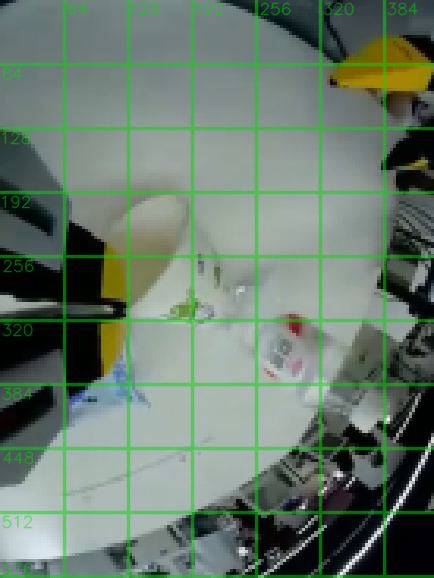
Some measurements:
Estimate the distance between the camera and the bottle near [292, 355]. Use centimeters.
17.6 centimeters

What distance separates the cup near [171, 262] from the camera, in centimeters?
12.0 centimeters

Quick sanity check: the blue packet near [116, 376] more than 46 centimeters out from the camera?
no

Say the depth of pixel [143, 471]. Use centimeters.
31.2 centimeters

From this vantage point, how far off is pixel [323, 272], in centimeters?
33.5 centimeters

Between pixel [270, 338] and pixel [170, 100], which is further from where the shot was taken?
pixel [270, 338]

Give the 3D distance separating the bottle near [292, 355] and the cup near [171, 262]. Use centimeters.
11.6 centimeters

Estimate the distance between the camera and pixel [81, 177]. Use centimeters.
13.0 centimeters

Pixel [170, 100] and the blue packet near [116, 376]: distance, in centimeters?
22.5 centimeters

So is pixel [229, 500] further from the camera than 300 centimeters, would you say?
no

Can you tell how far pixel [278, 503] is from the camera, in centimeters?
168.6 centimeters

